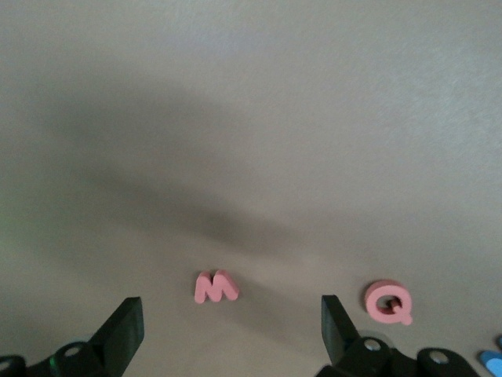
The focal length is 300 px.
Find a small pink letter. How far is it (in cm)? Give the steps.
Location: (398, 312)
Edge pixels: (365, 302), (411, 302)
Size in pixels = 411 - 365 = 46 px
Real size ≈ 3.2 cm
Distance = focal length · real size / size in pixels = 300 · 3.2 / 46 = 20.9 cm
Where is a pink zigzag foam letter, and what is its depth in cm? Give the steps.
Location: (222, 284)
Edge pixels: (195, 288), (235, 284)
Size in pixels = √((235 - 195)² + (288 - 284)²) = 40 px
Real size ≈ 3.3 cm
Distance = focal length · real size / size in pixels = 300 · 3.3 / 40 = 24.8 cm
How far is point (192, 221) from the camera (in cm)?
23.8
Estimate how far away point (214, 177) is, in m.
0.226
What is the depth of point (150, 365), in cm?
27.9
